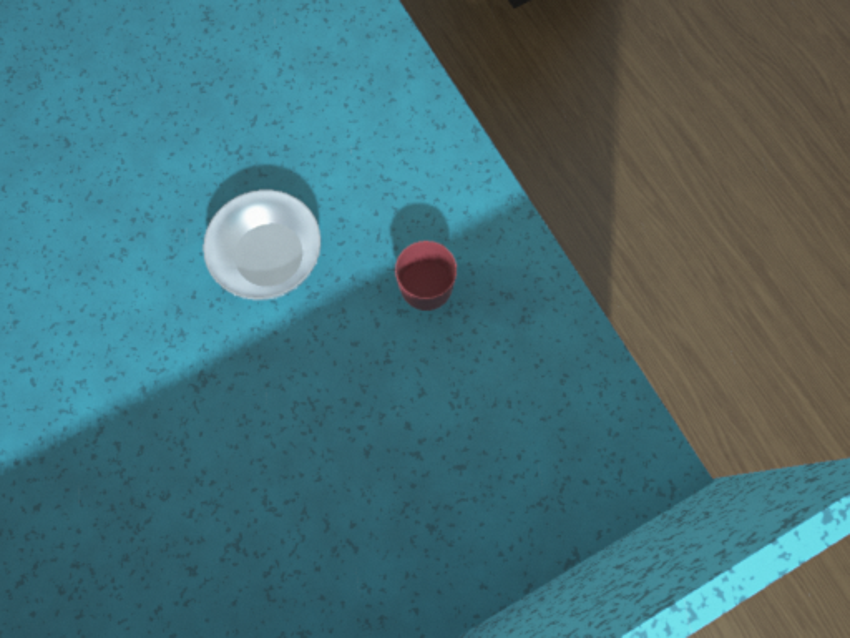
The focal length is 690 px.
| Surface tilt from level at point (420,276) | 0 degrees |
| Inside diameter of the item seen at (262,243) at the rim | 14cm |
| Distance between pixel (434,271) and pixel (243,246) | 25cm |
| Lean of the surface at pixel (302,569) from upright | 90 degrees |
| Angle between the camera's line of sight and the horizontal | 74 degrees |
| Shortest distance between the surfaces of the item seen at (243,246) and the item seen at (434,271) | 10cm |
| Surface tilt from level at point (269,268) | 0 degrees |
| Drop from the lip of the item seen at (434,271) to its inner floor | 6cm |
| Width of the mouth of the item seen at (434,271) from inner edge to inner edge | 7cm |
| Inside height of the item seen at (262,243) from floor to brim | 4cm |
